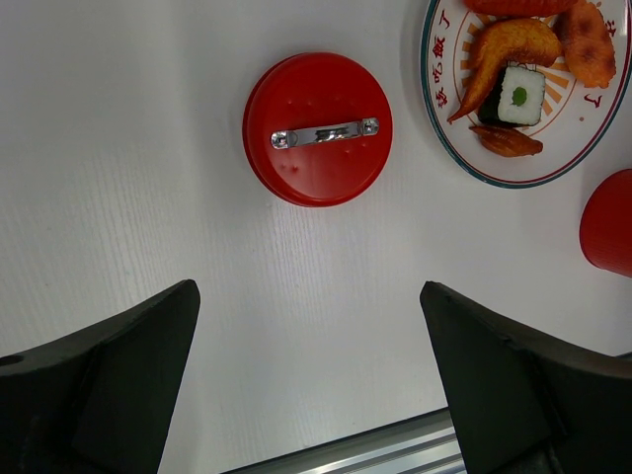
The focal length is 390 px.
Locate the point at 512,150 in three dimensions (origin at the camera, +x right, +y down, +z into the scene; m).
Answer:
(0.157, -0.073, 0.309)

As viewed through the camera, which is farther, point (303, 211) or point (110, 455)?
point (303, 211)

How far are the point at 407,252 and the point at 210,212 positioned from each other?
0.167m

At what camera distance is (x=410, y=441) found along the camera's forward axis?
39.1 cm

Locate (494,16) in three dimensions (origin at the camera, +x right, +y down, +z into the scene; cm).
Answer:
(13.5, -17.1, 29.1)

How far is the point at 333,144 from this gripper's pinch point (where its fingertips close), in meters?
0.146

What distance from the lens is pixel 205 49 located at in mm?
252

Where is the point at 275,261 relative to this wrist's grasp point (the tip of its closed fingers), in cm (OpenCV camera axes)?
(-3.1, -0.3, 15.3)

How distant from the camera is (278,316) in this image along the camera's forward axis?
31.6 cm

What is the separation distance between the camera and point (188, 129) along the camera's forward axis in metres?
0.261

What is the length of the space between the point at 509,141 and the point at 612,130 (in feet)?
0.468

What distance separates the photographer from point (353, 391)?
1.167 feet

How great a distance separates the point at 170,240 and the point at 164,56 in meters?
0.123

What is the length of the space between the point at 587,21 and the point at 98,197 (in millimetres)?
389

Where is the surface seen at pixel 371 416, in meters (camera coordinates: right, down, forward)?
(0.052, 0.169, 0.369)

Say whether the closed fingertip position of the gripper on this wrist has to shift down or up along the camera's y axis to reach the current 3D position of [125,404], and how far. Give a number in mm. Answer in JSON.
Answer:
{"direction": "down", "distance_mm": 20}

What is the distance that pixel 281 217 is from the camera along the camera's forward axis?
0.295 metres

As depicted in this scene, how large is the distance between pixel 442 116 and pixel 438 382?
254 mm

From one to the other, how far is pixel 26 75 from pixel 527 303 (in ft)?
1.476

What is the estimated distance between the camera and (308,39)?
267 mm

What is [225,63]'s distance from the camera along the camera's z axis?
0.257m

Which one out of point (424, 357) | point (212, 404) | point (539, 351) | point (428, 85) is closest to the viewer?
point (539, 351)

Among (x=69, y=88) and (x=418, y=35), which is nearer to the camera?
(x=69, y=88)

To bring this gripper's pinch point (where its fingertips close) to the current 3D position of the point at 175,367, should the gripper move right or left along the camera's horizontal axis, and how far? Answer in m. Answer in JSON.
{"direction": "left", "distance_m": 0.044}

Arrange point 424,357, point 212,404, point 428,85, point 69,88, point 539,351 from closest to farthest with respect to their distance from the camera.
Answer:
point 539,351 → point 69,88 → point 428,85 → point 212,404 → point 424,357

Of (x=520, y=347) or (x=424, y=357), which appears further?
(x=424, y=357)

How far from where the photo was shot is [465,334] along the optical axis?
0.109 m
